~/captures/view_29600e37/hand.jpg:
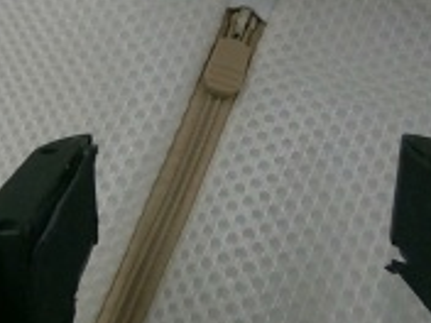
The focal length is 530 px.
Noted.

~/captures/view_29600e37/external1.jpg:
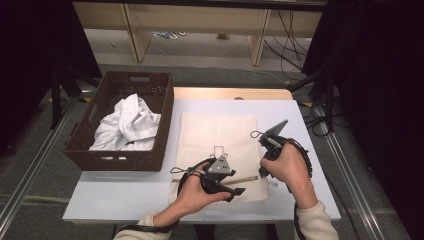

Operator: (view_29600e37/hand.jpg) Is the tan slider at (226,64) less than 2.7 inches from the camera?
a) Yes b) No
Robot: b)
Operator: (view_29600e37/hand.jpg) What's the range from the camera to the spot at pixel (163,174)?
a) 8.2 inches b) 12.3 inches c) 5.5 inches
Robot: c)
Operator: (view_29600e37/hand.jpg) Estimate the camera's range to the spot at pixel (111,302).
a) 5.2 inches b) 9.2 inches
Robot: a)
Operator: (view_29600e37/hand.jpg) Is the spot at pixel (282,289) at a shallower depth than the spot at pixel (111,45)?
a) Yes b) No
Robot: a)
